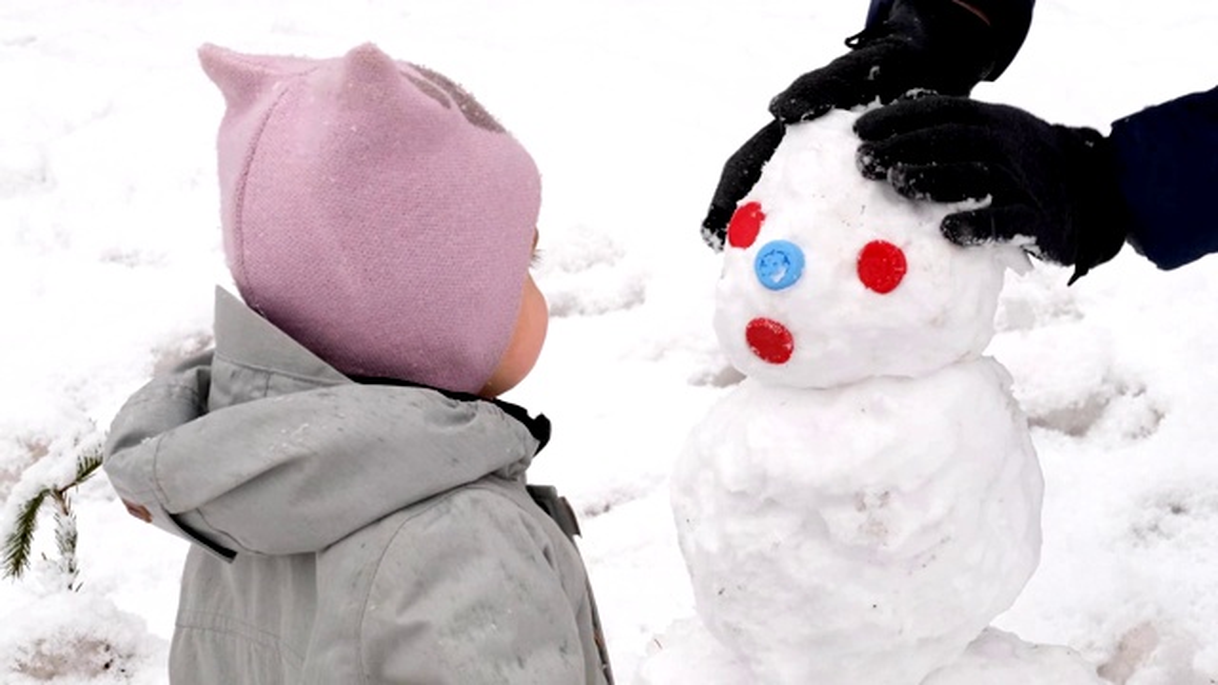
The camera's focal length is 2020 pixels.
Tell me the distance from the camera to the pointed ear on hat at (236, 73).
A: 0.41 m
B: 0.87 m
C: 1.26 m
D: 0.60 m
C: 1.26 m
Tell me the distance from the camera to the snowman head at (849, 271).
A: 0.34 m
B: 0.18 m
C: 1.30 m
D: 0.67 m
C: 1.30 m
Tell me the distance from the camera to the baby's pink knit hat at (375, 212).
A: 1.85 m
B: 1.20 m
B: 1.20 m
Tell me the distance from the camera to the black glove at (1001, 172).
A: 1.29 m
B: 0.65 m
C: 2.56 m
A: 1.29 m
